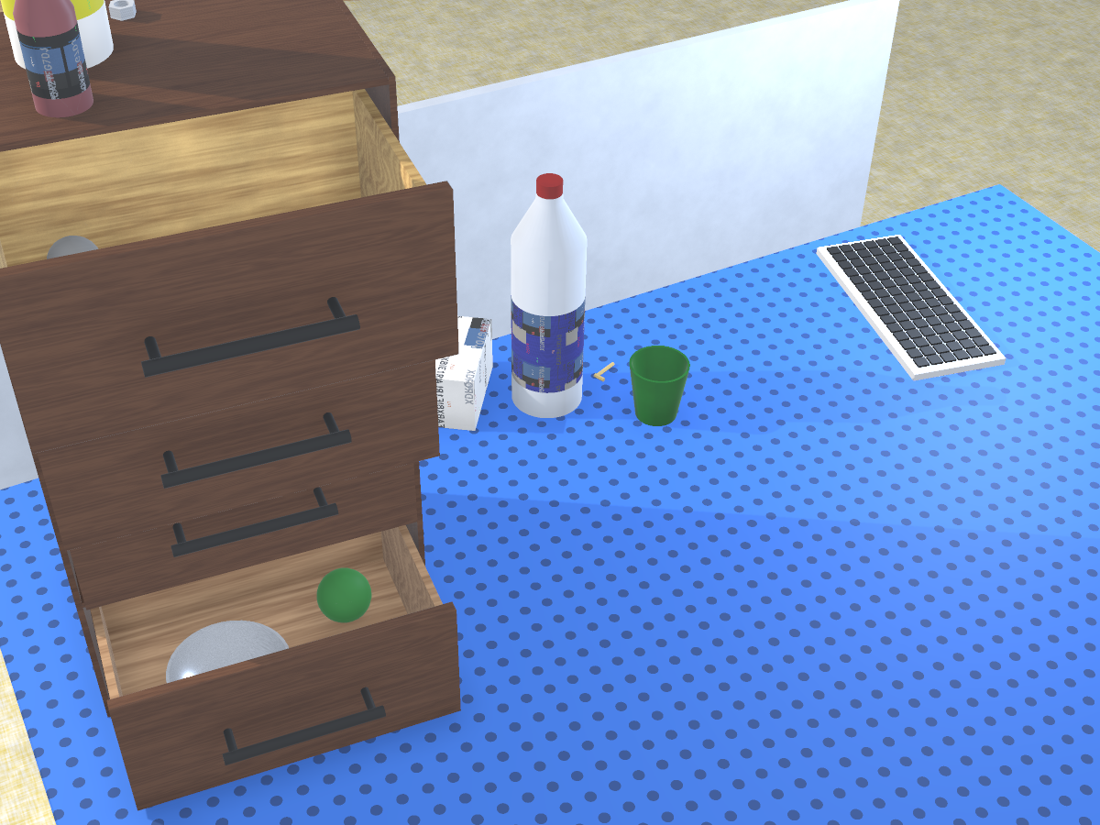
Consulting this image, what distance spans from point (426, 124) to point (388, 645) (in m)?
0.936

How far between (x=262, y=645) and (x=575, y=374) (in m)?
0.520

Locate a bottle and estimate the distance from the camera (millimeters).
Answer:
(547,304), 1687 millimeters

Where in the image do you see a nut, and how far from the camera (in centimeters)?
[122,9], 119.7 centimeters

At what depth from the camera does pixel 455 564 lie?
1.605 meters

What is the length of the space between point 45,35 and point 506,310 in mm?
1321

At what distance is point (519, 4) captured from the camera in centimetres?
469.0

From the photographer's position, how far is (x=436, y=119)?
2.048 metres

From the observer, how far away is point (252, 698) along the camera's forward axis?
4.310 ft

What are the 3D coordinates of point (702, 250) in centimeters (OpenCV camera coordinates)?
(25.7, -27.2, 245.4)

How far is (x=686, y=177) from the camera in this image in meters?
2.339

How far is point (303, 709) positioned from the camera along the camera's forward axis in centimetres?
134.9

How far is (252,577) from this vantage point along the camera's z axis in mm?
1538

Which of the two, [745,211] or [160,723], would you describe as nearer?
[160,723]

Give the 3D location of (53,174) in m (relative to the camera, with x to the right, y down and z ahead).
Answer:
(-0.390, -0.187, 1.146)

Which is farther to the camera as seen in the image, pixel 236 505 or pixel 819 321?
pixel 819 321

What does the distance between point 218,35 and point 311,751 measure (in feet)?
2.174

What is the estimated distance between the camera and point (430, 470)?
1.721 m

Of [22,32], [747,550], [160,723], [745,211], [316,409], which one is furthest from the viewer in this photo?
[745,211]
